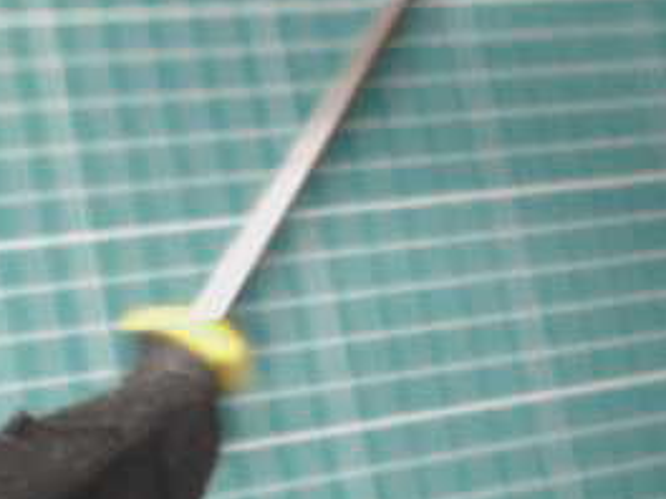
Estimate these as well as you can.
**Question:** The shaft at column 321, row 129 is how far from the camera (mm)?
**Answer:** 351mm

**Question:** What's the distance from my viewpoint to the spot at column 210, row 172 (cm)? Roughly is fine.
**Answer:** 34cm

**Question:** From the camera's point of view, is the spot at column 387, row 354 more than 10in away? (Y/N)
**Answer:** Y

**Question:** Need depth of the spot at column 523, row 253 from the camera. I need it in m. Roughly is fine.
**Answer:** 0.36m

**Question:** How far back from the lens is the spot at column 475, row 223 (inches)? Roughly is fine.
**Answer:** 14in

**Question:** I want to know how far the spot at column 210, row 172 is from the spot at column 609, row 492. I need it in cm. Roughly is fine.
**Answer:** 11cm

